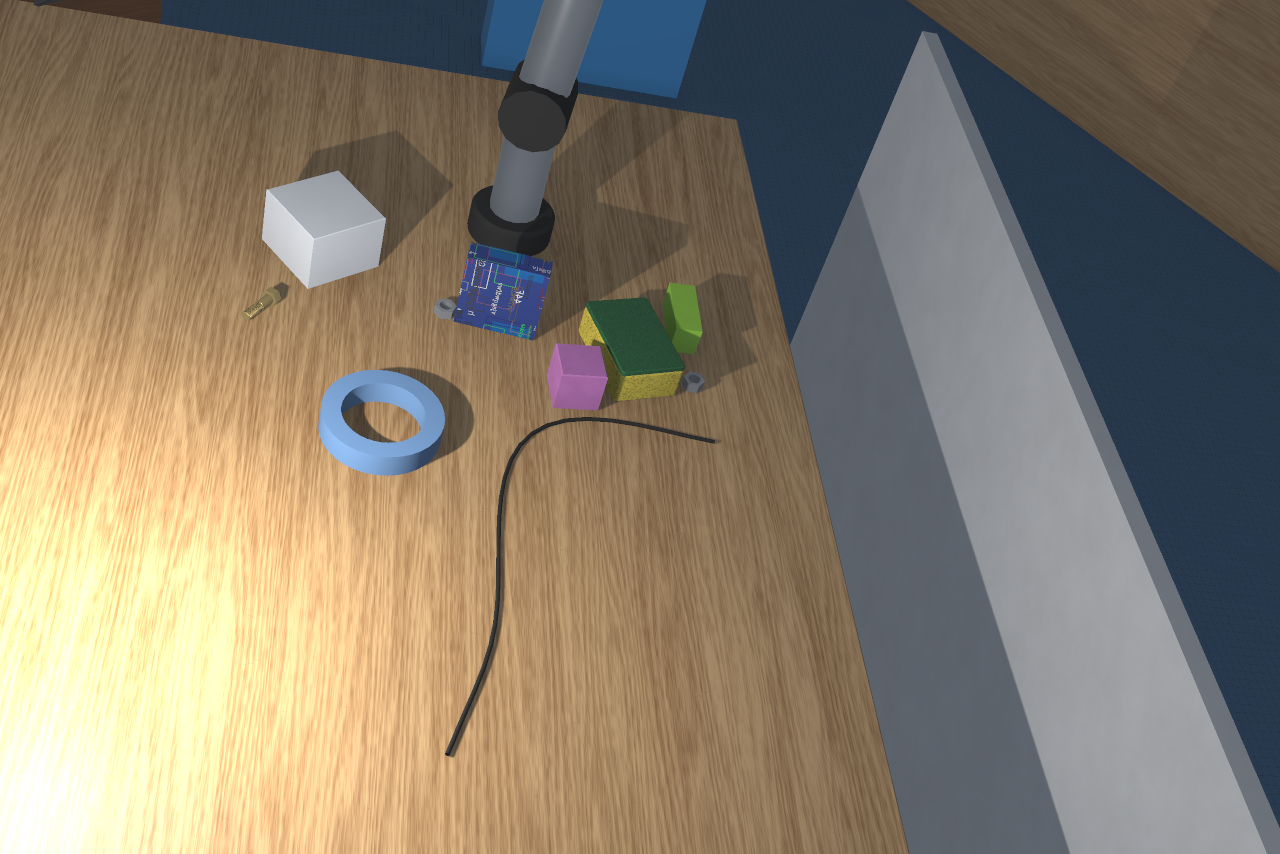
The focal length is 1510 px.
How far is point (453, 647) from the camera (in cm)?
122.7
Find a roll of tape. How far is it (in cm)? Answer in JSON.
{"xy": [375, 451], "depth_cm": 132.6}
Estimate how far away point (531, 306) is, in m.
1.49
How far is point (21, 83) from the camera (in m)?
1.61
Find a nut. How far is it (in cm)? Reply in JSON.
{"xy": [693, 382], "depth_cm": 153.4}
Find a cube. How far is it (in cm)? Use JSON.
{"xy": [577, 376], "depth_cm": 143.1}
